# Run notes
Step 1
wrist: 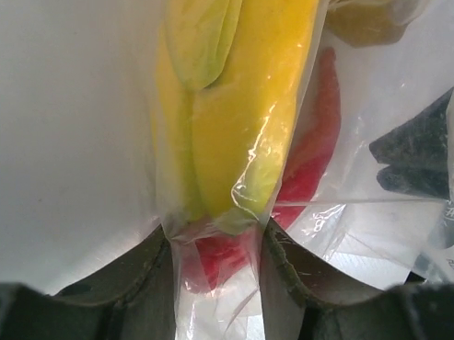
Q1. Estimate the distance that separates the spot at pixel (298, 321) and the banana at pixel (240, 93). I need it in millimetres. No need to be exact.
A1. Approximately 77 mm

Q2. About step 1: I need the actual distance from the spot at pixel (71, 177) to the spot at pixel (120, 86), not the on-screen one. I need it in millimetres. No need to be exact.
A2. Approximately 41 mm

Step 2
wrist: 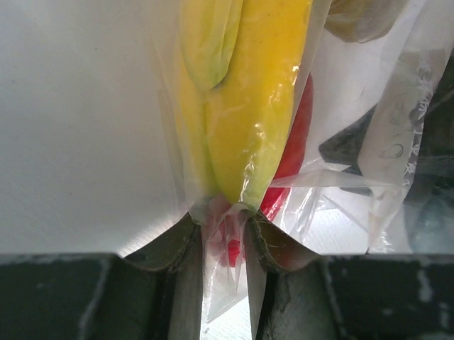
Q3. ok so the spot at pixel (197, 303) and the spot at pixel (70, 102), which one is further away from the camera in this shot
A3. The spot at pixel (70, 102)

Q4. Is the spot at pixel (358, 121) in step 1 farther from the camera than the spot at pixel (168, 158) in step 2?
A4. Yes

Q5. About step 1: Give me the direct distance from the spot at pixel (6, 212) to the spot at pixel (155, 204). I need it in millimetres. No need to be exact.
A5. Approximately 57 mm

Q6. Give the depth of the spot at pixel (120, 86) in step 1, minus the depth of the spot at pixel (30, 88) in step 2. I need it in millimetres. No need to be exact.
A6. 39 mm

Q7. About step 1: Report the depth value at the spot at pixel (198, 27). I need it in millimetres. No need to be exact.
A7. Approximately 113 mm

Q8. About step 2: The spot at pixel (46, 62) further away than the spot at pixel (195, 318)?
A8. Yes

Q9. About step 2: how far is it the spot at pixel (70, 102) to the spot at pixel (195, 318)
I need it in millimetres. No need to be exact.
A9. Approximately 98 mm

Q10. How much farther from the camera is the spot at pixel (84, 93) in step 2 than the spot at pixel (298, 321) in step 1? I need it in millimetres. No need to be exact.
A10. 55 mm

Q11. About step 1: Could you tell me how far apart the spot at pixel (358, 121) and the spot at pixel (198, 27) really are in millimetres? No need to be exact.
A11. Approximately 141 mm

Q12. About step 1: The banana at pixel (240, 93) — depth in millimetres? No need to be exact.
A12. Approximately 118 mm

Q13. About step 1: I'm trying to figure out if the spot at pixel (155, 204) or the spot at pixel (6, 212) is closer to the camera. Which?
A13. The spot at pixel (6, 212)

